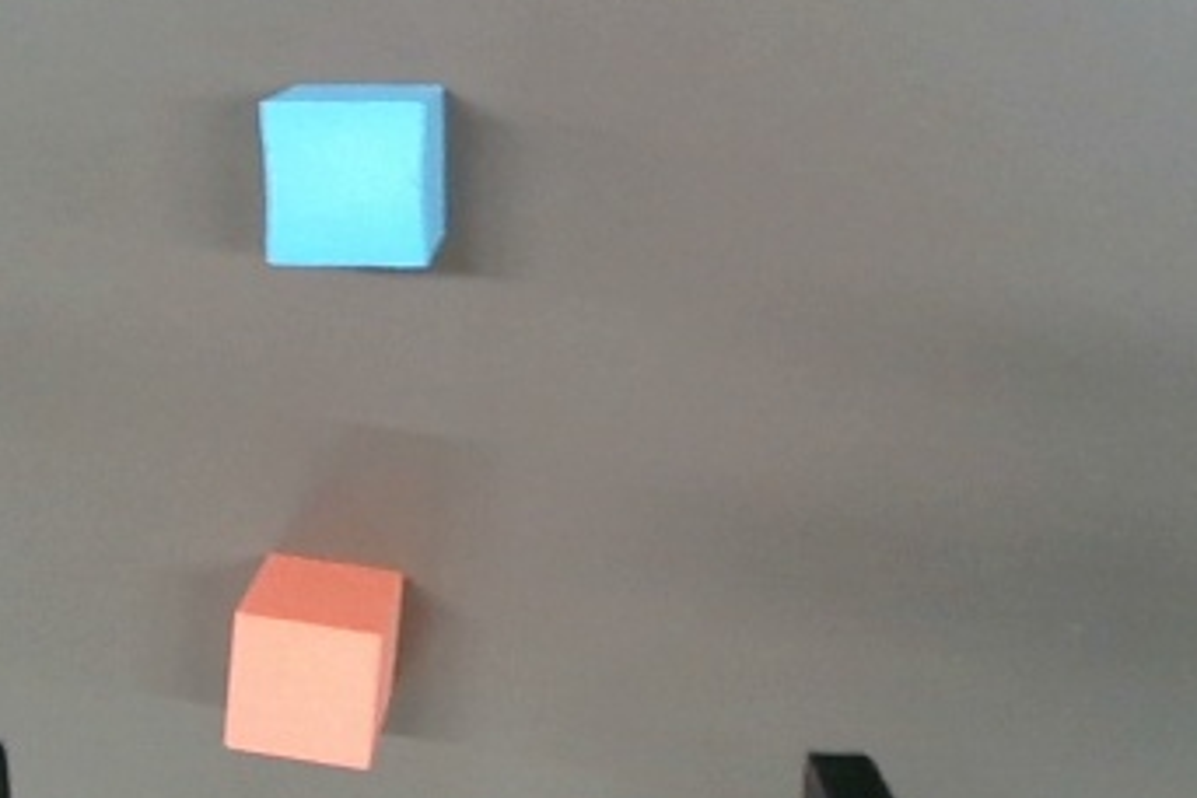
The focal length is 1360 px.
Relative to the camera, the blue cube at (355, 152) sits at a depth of 19 inches.
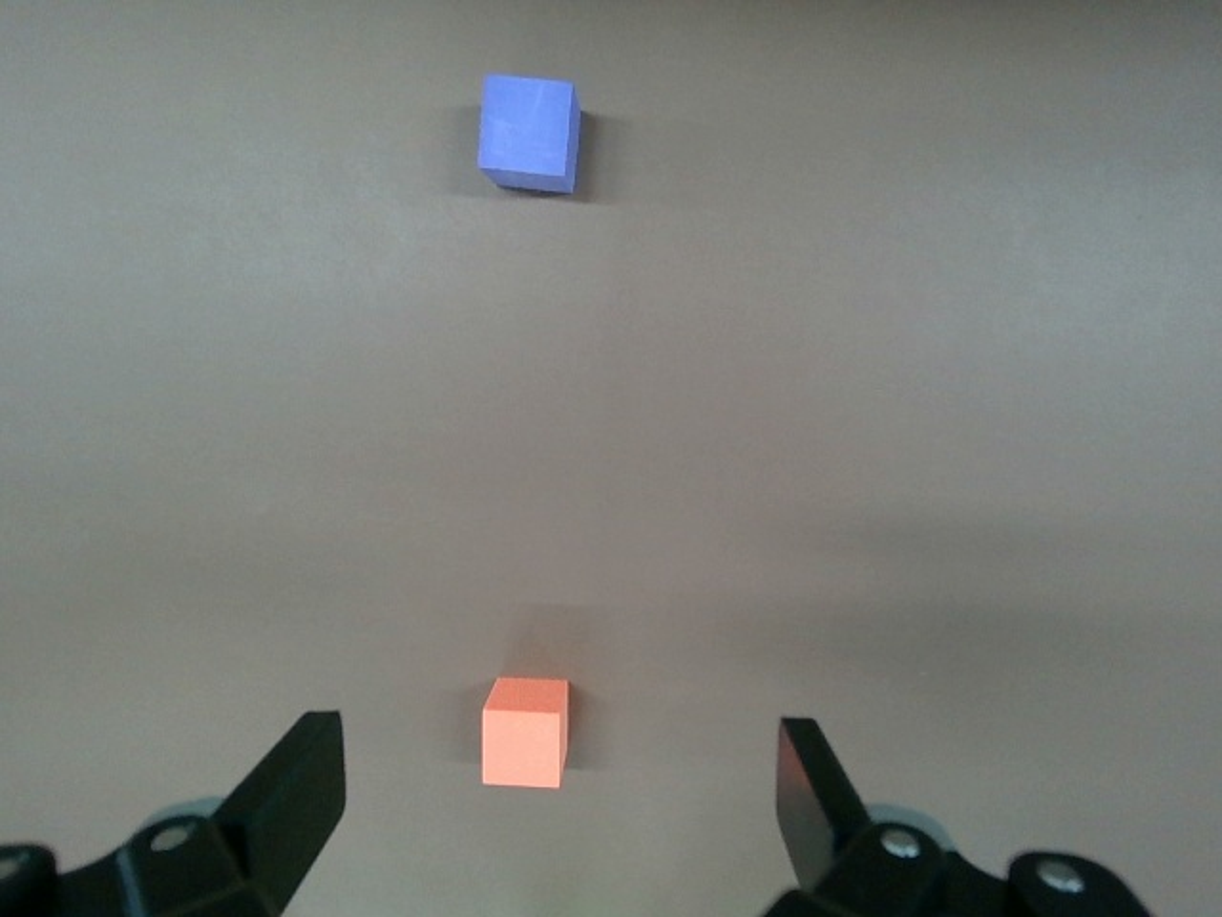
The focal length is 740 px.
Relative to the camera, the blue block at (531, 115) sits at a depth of 19 inches.
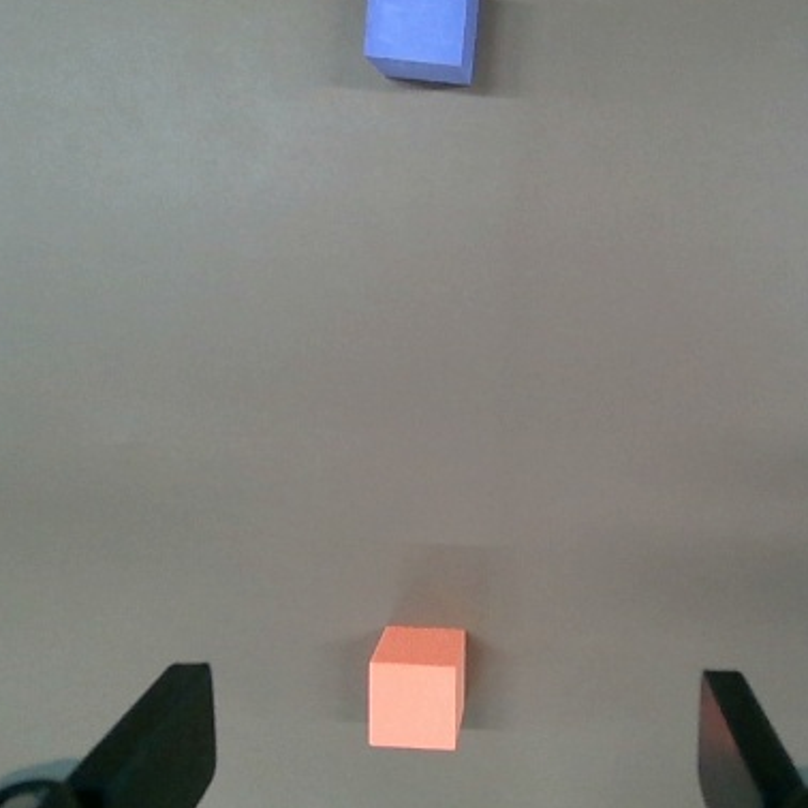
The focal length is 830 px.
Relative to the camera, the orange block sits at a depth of 23 inches.
